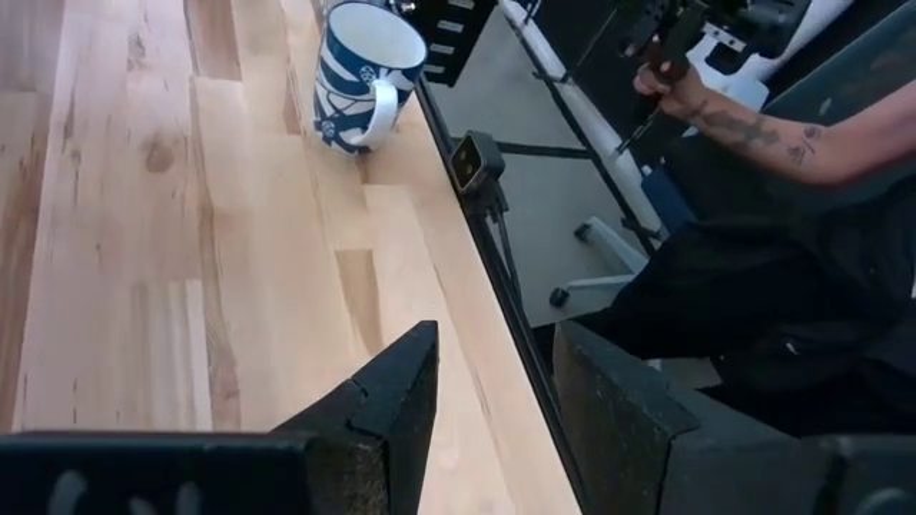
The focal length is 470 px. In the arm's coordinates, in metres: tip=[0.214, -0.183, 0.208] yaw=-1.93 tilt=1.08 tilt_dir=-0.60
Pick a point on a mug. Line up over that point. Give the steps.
Mug: pixel (374, 47)
Going straight down, the gripper lands at: (326, 514)
Offset right in the picture: about -0.042 m (as if seen from straight overhead; perspective puts the point's pixel right of the landing spot)
Offset up in the picture: about 0.307 m
Picture right, in the arm's axes = (cos(yaw), sin(yaw)) = (cos(-1.93), sin(-1.93)) = (-0.352, -0.936)
Picture up, in the arm's axes = (-sin(yaw), cos(yaw)) = (0.936, -0.352)
Move = offset right * picture right + offset up * picture up = -0.042 * (-0.352, -0.936) + 0.307 * (0.936, -0.352) = (0.302, -0.069) m
New position = tip + move = (0.214, -0.183) + (0.302, -0.069) = (0.516, -0.252) m
Distance to move = sqrt(0.302^2 + (-0.069)^2) = 0.310 m
Lined up already (within 0.02 m)? 0.310 >= 0.02, so no
